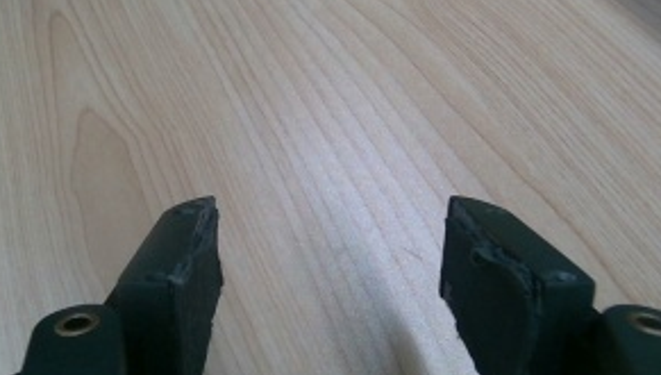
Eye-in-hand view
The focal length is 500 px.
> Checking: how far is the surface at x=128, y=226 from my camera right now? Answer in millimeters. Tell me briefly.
Depth: 158 mm.
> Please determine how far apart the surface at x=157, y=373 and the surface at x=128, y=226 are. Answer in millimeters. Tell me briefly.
Roughly 98 mm.
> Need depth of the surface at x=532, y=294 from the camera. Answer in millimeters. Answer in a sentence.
That's 73 mm.
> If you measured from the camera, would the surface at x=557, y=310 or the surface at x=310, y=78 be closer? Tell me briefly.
Going with the surface at x=557, y=310.
